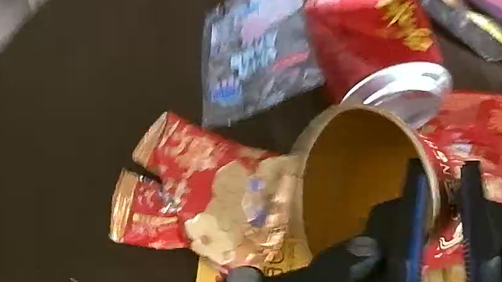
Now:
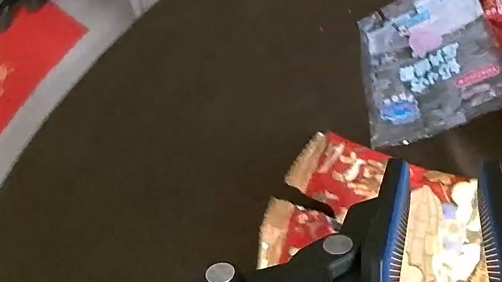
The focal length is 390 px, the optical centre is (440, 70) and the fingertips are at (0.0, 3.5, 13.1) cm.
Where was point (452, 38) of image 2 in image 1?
[274, 27]
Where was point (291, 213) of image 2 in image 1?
[136, 184]
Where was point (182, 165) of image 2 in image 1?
[59, 147]
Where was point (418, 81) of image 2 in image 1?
[244, 67]
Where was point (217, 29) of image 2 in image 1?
[89, 28]
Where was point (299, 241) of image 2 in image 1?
[140, 208]
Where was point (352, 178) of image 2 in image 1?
[179, 152]
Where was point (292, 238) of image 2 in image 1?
[135, 205]
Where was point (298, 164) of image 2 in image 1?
[143, 143]
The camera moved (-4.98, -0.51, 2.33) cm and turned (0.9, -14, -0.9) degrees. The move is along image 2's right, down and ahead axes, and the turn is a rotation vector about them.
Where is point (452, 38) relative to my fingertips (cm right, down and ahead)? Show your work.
In image 1: (274, 27)
Lens distortion: too large to triangulate
Depth by eye ≈ 21.4 cm
Right of the camera = (x - centre x) · depth / focal length = (452 - 440) · 21.4 / 390 = 0.7 cm
Down from the camera = (y - centre y) · depth / focal length = (38 - 70) · 21.4 / 390 = -1.8 cm
Offset = (right, down, depth) - fingertips = (0.7, -1.8, 21.4) - (0.0, 3.5, 13.1) = (0.7, -5.3, 8.3) cm
Would the fingertips close on that exact spot? no
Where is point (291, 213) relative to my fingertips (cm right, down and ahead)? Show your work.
In image 1: (136, 184)
Lens distortion: too large to triangulate
Depth by eye ≈ 14.9 cm
Right of the camera ≈ -6.3 cm
Down from the camera ≈ 6.1 cm
Offset = (right, down, depth) - fingertips = (-6.3, 6.1, 14.9) - (0.0, 3.5, 13.1) = (-6.3, 2.6, 1.8) cm
Would the fingertips close on that exact spot? no
